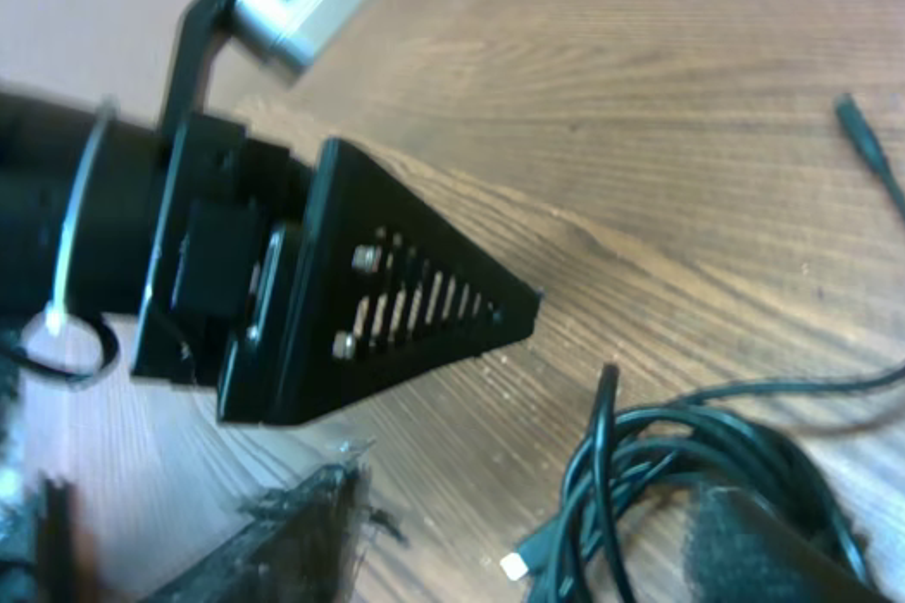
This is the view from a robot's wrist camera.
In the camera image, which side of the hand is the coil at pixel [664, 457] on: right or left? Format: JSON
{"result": "right"}
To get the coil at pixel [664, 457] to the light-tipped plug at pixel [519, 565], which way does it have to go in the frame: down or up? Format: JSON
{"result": "down"}
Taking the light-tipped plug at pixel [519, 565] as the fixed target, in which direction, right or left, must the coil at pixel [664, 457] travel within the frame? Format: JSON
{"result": "left"}
